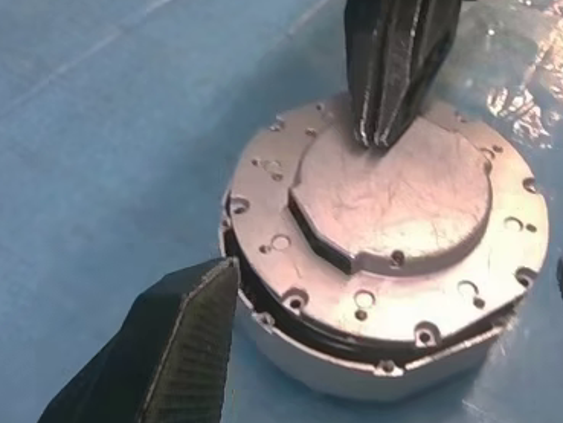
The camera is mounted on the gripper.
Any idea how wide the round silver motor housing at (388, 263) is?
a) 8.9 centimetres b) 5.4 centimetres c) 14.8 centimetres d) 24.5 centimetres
a
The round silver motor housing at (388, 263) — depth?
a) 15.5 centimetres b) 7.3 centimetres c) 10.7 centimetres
a
